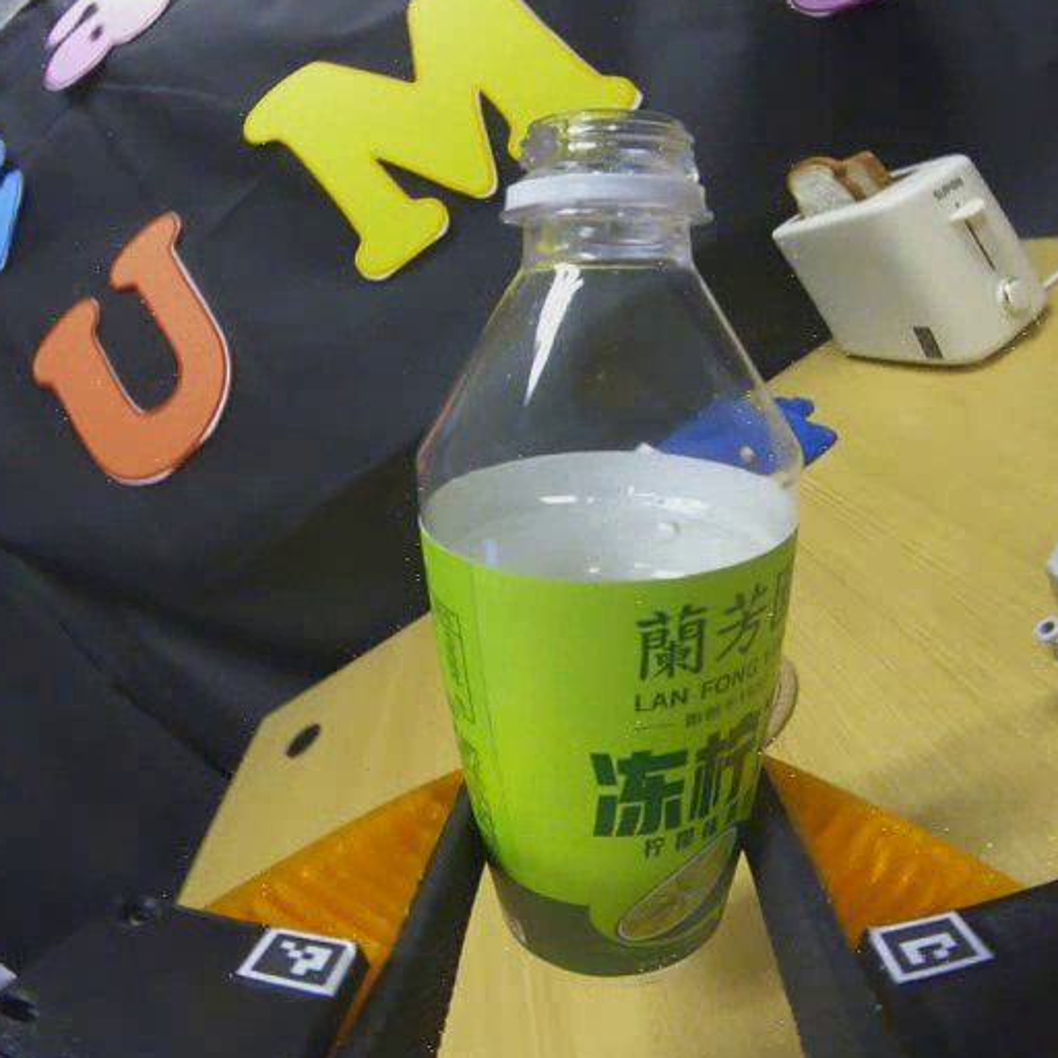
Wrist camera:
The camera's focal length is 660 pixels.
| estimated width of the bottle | 5.3 cm |
